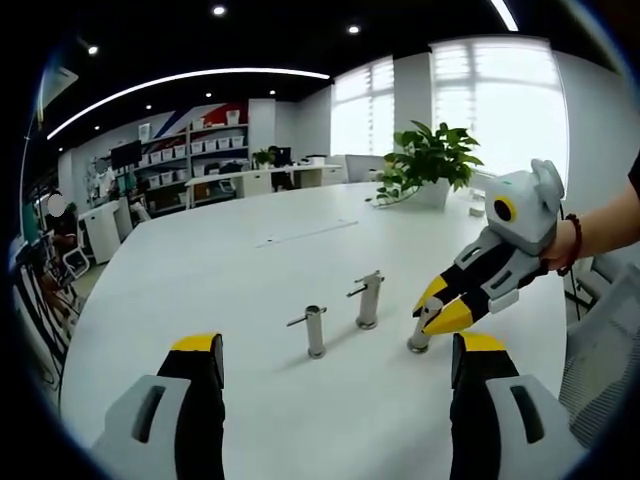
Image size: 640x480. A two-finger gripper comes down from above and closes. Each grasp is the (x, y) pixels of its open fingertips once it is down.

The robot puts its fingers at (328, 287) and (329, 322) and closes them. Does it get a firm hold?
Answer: No

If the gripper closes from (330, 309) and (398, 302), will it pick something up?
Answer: Yes

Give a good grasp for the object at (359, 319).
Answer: [[346, 297], [392, 307]]

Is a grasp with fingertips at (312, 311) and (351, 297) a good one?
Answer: No

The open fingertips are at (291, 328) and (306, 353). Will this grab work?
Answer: Yes

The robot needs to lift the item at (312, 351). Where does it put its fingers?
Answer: [[280, 342], [331, 324]]

